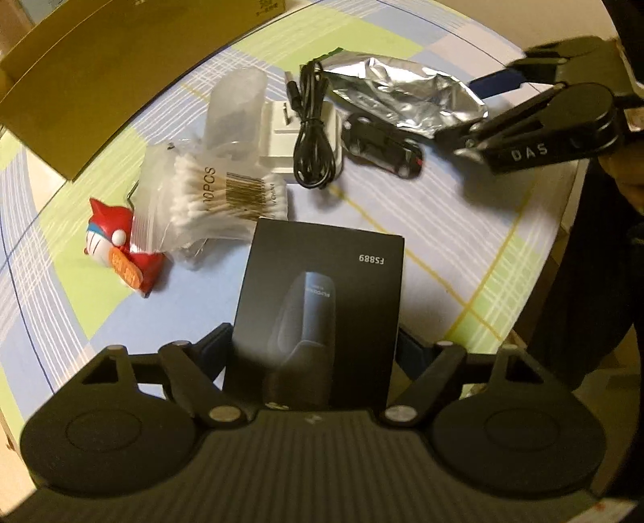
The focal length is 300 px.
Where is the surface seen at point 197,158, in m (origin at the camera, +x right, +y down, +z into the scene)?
(-0.070, -0.059, 0.165)

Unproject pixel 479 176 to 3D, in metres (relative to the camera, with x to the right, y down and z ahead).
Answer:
(0.133, -0.065, 0.210)

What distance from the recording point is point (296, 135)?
7.45 inches

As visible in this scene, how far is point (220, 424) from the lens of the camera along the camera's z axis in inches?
2.22

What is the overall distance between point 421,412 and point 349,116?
0.191 m

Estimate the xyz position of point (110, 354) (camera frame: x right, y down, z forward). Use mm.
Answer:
(-66, 32, 77)

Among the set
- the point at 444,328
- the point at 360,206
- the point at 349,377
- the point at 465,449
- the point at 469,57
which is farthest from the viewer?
the point at 469,57

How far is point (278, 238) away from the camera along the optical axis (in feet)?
0.484

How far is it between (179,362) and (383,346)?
0.282ft

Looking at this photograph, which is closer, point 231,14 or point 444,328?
point 444,328

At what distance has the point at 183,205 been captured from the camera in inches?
5.86

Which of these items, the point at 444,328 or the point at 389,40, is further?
the point at 389,40

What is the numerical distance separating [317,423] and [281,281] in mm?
86

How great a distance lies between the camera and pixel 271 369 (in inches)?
4.89

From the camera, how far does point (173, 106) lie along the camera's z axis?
9.71 inches

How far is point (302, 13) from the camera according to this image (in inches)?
11.50

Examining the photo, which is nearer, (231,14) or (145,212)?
(145,212)

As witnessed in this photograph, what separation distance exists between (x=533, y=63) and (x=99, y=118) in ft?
1.197

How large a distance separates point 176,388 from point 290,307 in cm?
6.9

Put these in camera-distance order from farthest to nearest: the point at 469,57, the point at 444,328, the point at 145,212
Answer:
the point at 469,57 > the point at 444,328 > the point at 145,212

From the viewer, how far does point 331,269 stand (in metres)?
0.140

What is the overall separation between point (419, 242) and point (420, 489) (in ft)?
0.569

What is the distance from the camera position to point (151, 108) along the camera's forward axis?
248 millimetres
